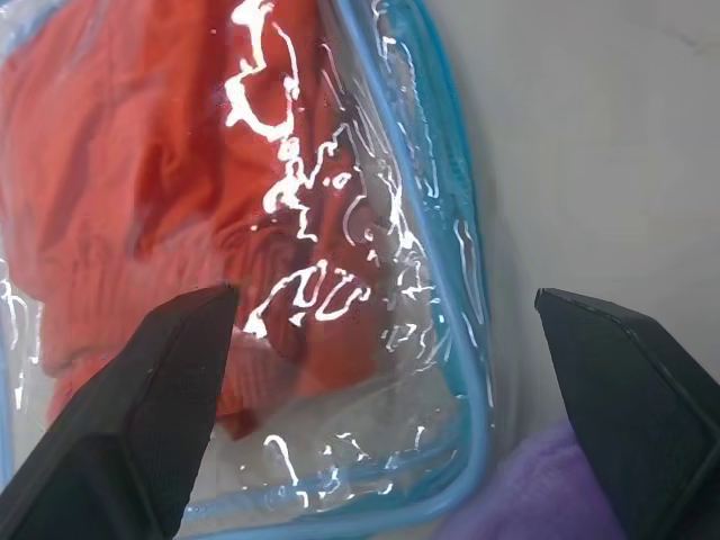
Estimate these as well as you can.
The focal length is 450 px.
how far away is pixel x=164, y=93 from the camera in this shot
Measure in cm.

Looks like 15 centimetres.

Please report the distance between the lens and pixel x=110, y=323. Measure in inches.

Roughly 6 inches from the viewpoint.

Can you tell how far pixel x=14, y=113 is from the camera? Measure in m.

Close to 0.18 metres.

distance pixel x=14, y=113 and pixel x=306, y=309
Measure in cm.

Around 15 centimetres, point to point.

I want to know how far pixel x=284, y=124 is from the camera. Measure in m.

It's about 0.14 metres away.

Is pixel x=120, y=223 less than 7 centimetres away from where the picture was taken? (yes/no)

No.

